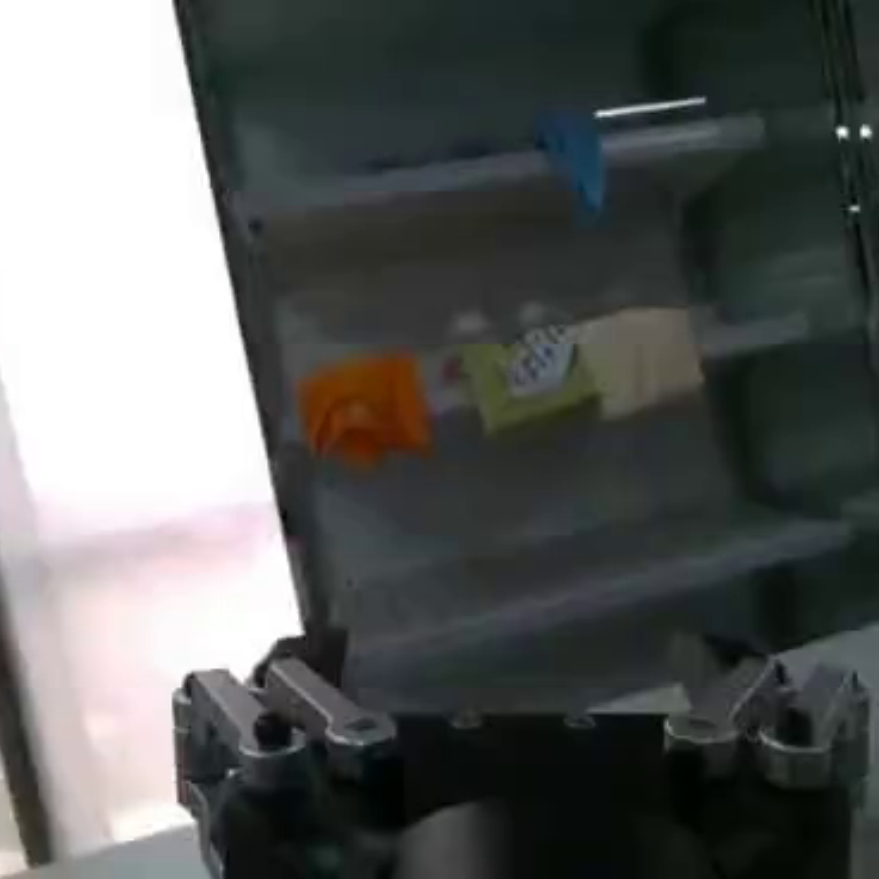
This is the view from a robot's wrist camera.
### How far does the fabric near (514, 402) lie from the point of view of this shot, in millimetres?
1211 mm.

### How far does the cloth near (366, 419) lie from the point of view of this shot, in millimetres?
1160 mm.

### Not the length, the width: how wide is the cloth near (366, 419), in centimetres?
18.4 cm.

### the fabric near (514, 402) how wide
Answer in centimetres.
12.4 cm.

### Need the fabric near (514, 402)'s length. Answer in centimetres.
17.8 cm.

